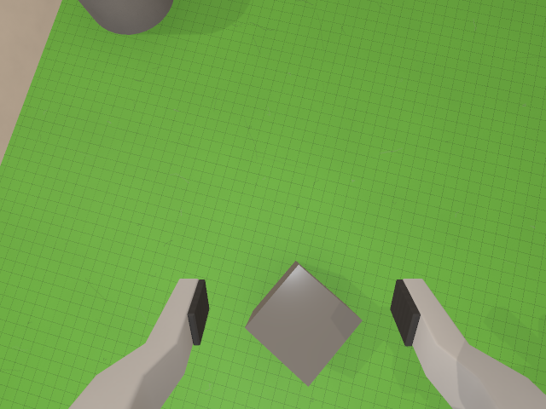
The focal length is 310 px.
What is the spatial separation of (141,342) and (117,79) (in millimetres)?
215

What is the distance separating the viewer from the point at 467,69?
25.6 cm

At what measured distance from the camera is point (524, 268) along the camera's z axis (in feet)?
0.77

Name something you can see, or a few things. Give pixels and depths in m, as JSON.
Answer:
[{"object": "cube", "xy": [302, 323], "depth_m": 0.188}]

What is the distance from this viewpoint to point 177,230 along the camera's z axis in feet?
0.81

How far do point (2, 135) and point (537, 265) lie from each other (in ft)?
2.34

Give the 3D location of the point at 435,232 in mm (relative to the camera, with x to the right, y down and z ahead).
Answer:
(124, 21, 241)

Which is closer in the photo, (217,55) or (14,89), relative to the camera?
(217,55)

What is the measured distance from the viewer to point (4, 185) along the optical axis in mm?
258

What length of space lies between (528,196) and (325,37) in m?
0.20

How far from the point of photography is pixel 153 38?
0.27m

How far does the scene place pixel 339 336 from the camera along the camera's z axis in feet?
0.61

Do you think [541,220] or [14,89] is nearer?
[541,220]

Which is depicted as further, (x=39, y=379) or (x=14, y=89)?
(x=14, y=89)

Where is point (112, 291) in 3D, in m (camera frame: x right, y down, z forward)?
(-0.125, 0.068, 0.244)

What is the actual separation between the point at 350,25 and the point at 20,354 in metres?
0.37

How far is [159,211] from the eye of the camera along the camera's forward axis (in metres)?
0.25

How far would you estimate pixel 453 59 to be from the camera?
258mm
